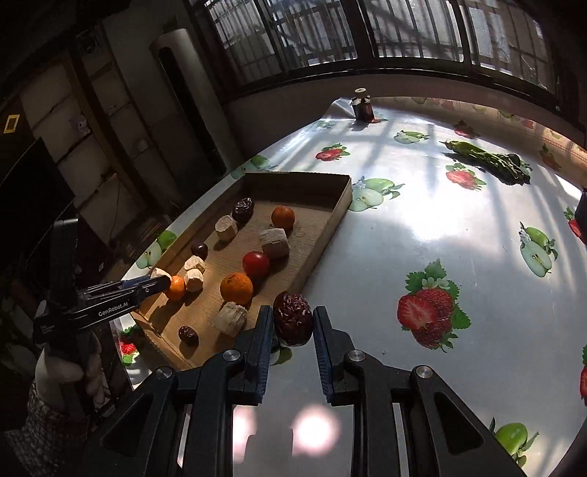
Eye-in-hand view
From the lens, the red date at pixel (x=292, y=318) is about 11.0cm away.
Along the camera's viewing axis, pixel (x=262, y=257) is 23.2cm out.
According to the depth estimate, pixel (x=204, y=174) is 188.1cm from the camera.
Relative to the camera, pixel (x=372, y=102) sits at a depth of 53.2cm.
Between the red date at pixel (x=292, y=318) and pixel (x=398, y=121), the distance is 60.0cm.
